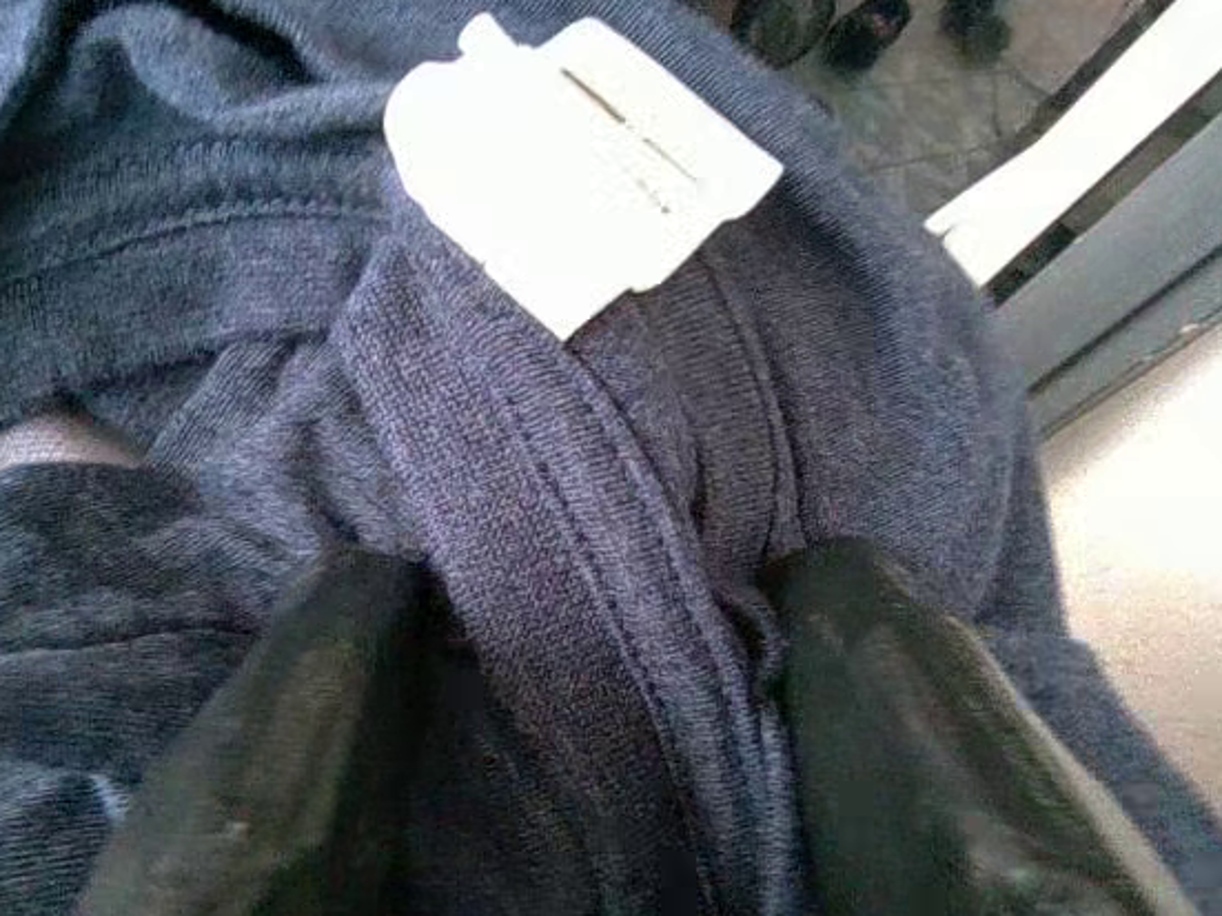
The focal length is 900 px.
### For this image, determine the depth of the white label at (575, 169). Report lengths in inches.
About 3.5 inches.

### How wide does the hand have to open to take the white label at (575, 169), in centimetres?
I'd say 3.1 centimetres.

